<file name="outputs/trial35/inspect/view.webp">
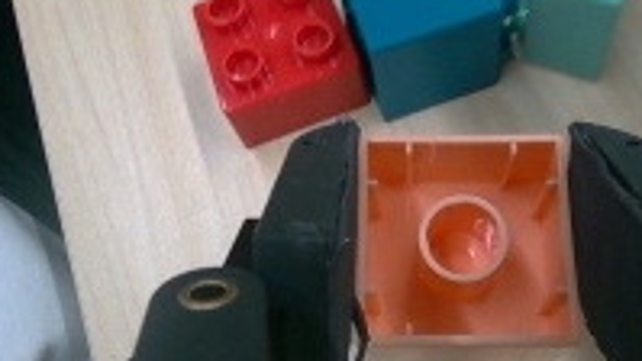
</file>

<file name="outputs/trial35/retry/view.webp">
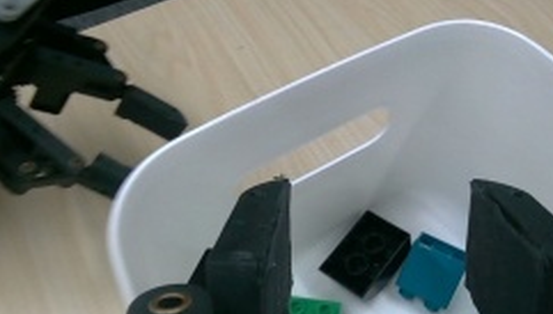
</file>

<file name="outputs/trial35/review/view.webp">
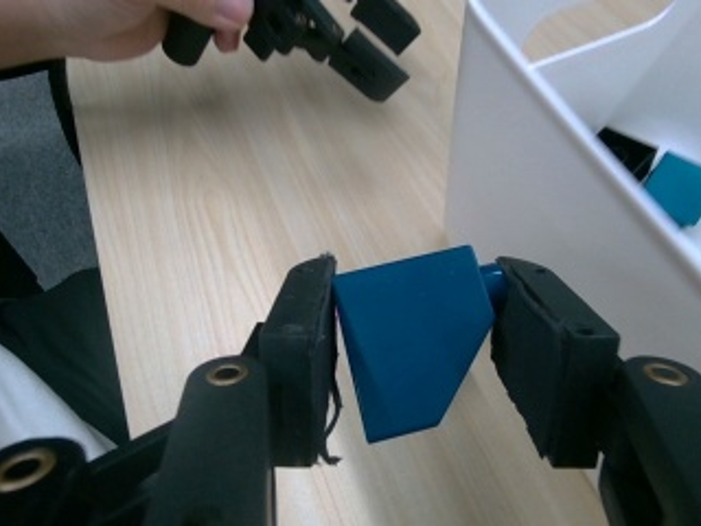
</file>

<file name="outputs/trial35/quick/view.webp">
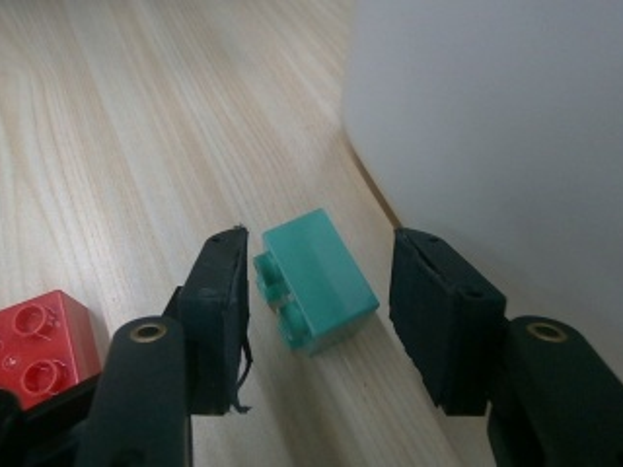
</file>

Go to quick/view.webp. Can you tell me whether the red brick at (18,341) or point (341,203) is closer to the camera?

the red brick at (18,341)

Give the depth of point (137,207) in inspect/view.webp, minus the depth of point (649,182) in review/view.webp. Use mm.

-75 millimetres

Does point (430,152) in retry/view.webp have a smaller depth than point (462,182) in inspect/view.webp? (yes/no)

no

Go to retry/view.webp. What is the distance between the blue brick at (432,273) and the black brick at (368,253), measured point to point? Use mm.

37 millimetres

